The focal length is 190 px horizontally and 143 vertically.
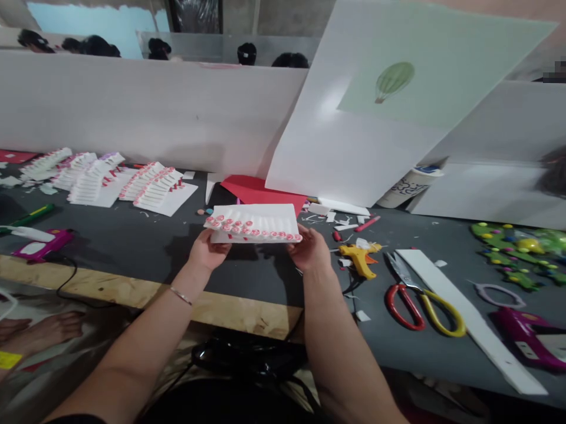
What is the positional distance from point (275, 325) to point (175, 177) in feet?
1.847

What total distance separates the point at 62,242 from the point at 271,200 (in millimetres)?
585

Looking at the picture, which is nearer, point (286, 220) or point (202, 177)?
point (286, 220)

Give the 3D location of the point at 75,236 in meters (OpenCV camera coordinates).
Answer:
(-0.527, 0.082, 0.359)

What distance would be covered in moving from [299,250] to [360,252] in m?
0.162

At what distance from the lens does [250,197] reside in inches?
23.71

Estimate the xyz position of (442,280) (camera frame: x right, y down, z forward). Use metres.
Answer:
(0.354, 0.210, 0.533)

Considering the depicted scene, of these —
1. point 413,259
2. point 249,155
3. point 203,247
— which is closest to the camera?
point 203,247

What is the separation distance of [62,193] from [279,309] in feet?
2.576

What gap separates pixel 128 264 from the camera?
0.346 metres

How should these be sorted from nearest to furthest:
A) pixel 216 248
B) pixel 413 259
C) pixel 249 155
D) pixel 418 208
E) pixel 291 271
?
pixel 216 248
pixel 291 271
pixel 413 259
pixel 249 155
pixel 418 208

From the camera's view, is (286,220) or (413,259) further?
(413,259)

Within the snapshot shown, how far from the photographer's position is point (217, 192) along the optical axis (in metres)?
0.595

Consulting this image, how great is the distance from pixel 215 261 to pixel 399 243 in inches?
19.94

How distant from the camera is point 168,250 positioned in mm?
390

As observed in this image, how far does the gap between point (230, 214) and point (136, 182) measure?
1.436 ft

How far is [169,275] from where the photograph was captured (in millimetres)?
355

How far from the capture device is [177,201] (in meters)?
0.526

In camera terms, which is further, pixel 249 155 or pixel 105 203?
pixel 249 155

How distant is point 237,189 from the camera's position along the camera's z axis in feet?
2.038

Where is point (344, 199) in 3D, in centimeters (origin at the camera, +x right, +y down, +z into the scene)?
(19.1, -5.4, 67.9)

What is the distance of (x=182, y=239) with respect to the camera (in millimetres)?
438

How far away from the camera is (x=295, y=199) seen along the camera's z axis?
0.646 metres
